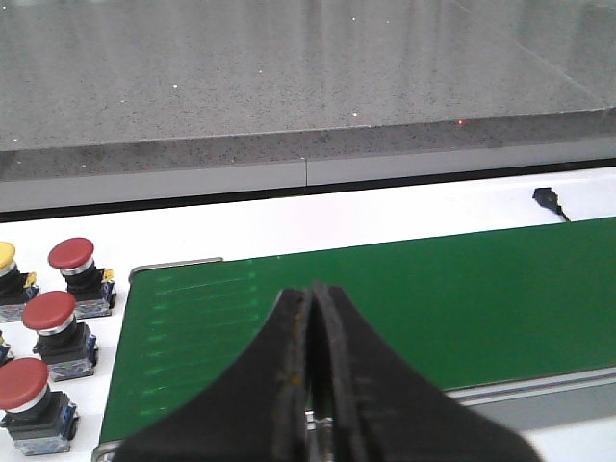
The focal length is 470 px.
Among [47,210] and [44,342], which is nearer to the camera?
[44,342]

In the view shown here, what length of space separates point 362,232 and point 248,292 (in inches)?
7.97

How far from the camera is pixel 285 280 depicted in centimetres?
39.6

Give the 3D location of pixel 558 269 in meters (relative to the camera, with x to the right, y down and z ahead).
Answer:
(0.211, 0.050, 0.401)

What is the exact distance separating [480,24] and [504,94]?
327 mm

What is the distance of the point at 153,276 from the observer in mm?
399

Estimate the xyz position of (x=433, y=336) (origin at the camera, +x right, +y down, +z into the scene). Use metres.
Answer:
(0.092, 0.093, 0.349)

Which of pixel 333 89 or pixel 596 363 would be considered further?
pixel 333 89

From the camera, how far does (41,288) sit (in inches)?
19.09

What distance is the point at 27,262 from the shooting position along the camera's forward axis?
1.694 ft

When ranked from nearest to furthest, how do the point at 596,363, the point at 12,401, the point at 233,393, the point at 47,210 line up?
the point at 233,393
the point at 12,401
the point at 596,363
the point at 47,210

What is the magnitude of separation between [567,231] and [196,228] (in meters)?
0.389

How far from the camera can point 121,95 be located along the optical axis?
62.9cm

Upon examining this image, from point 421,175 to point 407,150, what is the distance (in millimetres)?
55

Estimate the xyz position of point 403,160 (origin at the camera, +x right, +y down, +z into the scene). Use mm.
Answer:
(122, -63, 606)

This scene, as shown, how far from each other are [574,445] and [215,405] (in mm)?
391

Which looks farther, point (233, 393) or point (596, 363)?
point (596, 363)

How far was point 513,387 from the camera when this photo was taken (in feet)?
1.056

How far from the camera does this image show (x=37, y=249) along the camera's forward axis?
0.532m

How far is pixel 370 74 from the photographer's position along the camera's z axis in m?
0.684

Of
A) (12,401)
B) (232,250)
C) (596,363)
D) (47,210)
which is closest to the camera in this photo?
(12,401)

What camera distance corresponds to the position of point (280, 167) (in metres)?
0.585

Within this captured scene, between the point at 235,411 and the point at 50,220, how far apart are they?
0.592 m
